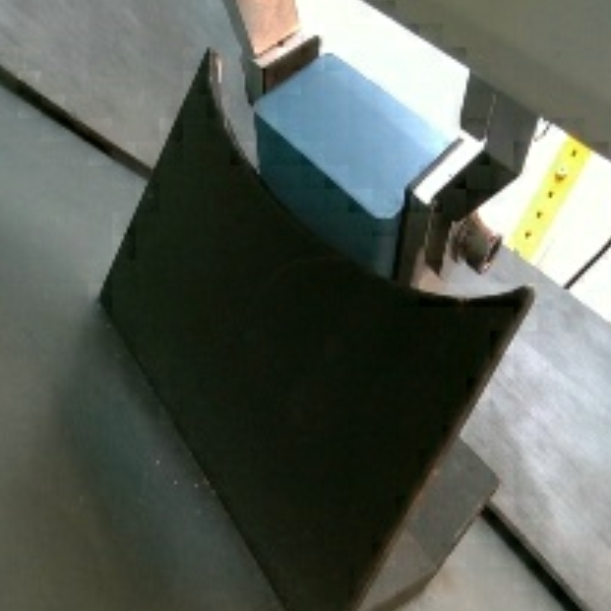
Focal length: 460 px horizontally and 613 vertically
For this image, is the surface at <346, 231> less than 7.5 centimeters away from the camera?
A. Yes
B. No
B
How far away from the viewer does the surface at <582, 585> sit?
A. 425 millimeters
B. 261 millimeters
B
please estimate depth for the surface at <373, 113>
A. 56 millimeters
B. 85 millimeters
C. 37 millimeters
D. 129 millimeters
D
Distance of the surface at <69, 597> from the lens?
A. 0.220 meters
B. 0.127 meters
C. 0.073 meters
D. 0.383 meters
C
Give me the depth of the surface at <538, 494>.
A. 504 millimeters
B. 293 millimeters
B
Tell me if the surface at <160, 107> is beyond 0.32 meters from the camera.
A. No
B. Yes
B
